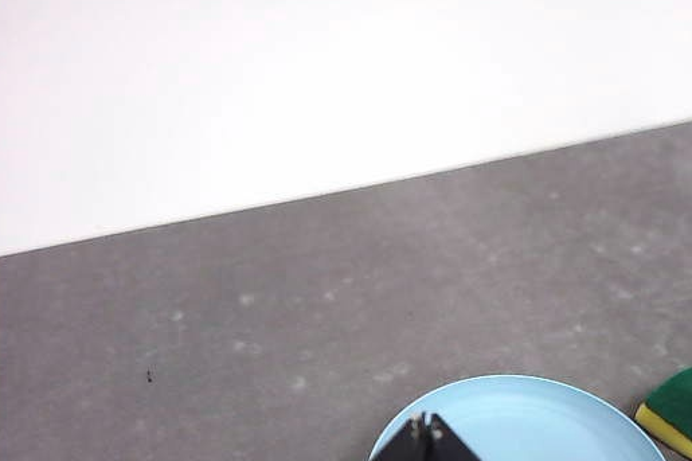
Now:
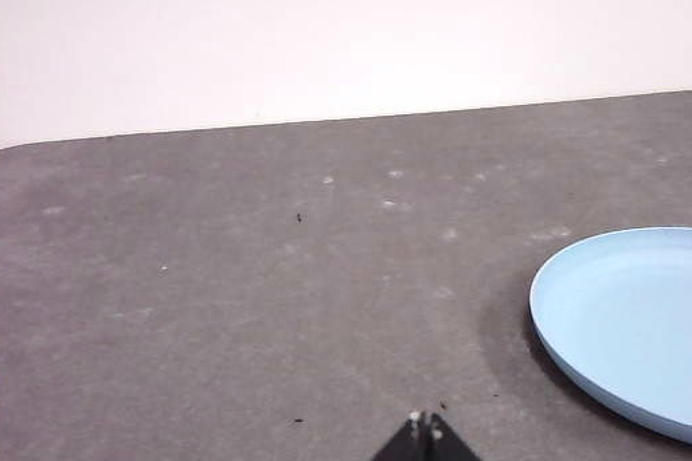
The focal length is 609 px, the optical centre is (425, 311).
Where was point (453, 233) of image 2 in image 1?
[302, 381]
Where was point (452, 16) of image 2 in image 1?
[288, 115]
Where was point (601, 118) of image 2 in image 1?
[442, 202]
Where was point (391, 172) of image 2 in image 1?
[242, 298]
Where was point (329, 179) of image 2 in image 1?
[179, 314]
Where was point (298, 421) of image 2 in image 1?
out of view
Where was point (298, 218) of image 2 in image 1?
[149, 377]
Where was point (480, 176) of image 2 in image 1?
[328, 296]
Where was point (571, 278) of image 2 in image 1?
hidden
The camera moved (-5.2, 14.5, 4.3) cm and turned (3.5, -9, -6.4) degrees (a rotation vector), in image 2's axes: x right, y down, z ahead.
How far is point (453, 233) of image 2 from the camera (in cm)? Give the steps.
Match in image 1: (302, 381)
Lens distortion: small
Without the rotation = (302, 381) rotated by (-3.5, 9, 6.4) degrees = (390, 408)
Shift in y = 408 - 233 = 175 px
Pixels from centre = 408 - 311 = 97 px
Depth = (focal length · move down - pixels from centre · move ahead) / shift = (609 · 14.5 - 97 · 4.3) / 175 = (8830.5 - 417.1) / 175 = 8413.4 / 175 = 48.1 cm
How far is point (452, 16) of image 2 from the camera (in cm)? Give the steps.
Match in image 1: (288, 115)
Lens distortion: small
Without the rotation = (288, 115) rotated by (-3.5, 9, 6.4) degrees = (407, 150)
Shift in y = 150 - 16 = 134 px
Pixels from centre = 150 - 311 = -161 px
Depth = (focal length · move down - pixels from centre · move ahead) / shift = (609 · 14.5 - (-161) · 4.3) / 134 = (8830.5 - (-692.3)) / 134 = 9522.8 / 134 = 71.1 cm
